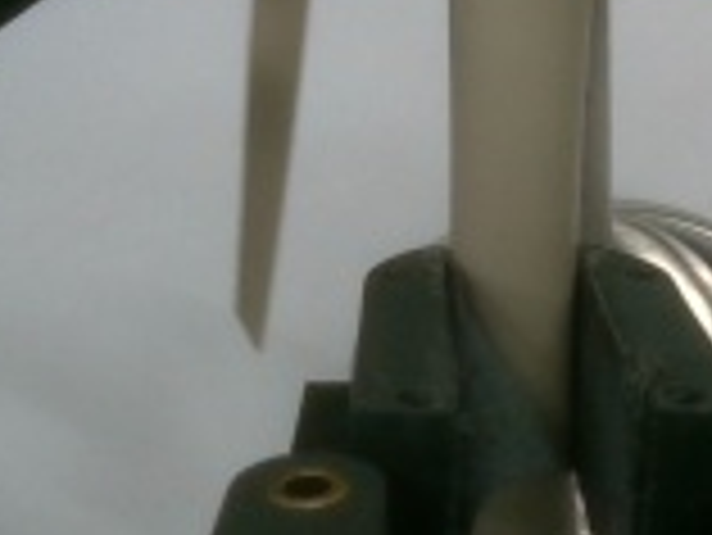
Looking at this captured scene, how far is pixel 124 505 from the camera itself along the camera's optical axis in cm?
29.9

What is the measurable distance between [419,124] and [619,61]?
95 mm

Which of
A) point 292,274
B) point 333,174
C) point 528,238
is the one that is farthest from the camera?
point 333,174

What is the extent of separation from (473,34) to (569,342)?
0.036 meters

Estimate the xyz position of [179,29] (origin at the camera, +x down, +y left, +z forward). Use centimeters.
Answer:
(-12.0, 8.8, 50.2)

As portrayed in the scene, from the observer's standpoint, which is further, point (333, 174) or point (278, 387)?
point (333, 174)

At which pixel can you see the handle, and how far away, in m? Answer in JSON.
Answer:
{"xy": [519, 174], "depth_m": 0.097}

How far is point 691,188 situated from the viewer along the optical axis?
14.11 inches

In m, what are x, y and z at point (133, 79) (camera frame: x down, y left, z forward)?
(-0.089, 0.104, 0.472)

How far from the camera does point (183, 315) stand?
13.87 inches

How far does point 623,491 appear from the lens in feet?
0.262

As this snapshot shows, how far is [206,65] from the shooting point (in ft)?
1.547

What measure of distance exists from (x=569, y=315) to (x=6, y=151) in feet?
1.257

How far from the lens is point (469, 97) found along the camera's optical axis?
3.74 inches

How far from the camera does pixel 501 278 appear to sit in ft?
0.339

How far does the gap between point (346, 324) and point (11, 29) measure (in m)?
0.298

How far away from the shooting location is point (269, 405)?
317mm

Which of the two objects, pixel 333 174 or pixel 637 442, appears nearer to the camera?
pixel 637 442
